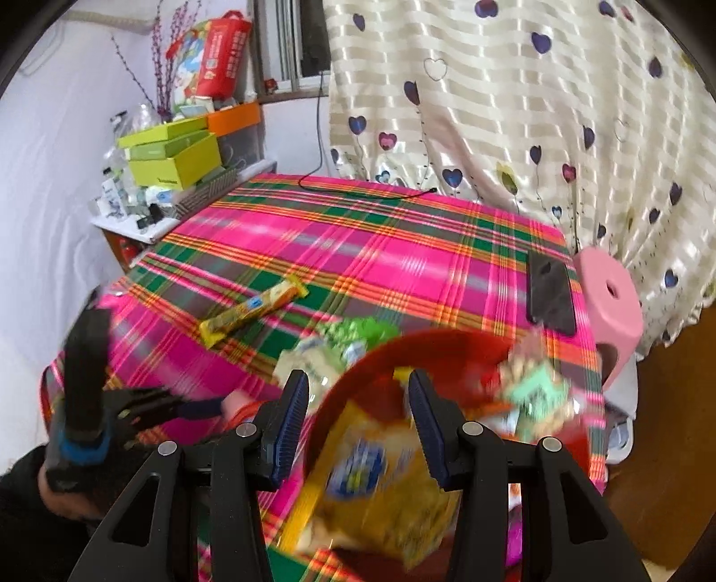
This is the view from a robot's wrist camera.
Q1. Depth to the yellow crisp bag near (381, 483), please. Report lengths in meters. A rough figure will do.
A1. Along the camera's viewing axis, the yellow crisp bag near (381, 483) is 0.12 meters out.

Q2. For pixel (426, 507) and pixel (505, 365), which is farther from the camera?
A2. Of the two, pixel (426, 507) and pixel (505, 365), the farther is pixel (505, 365).

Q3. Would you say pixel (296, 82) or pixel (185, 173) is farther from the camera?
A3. Of pixel (296, 82) and pixel (185, 173), the camera is farther from pixel (296, 82).

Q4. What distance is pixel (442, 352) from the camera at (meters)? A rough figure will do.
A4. The z-distance from the camera to pixel (442, 352) is 0.23 meters.

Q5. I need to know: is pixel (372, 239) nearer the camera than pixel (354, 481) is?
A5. no

